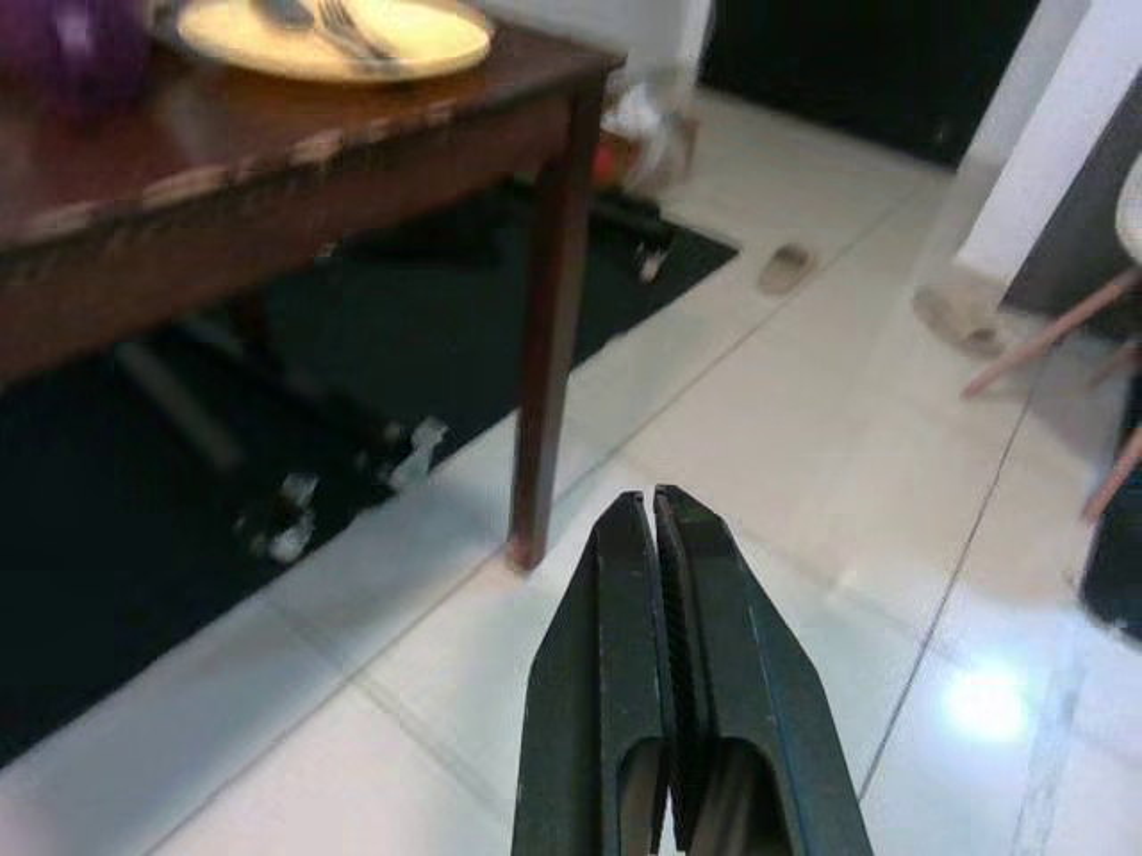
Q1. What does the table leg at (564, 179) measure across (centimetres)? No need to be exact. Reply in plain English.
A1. From the image, the width of the table leg at (564, 179) is estimated at 5 centimetres.

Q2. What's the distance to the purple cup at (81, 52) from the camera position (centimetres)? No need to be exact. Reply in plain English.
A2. The estimated depth of the purple cup at (81, 52) from the camera is 36 centimetres.

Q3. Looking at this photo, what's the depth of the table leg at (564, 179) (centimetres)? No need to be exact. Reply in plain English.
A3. The depth of the table leg at (564, 179) is 62 centimetres.

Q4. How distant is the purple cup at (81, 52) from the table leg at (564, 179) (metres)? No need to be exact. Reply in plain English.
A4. As the crow flies, the table leg at (564, 179) to the purple cup at (81, 52) is 0.35 metres.

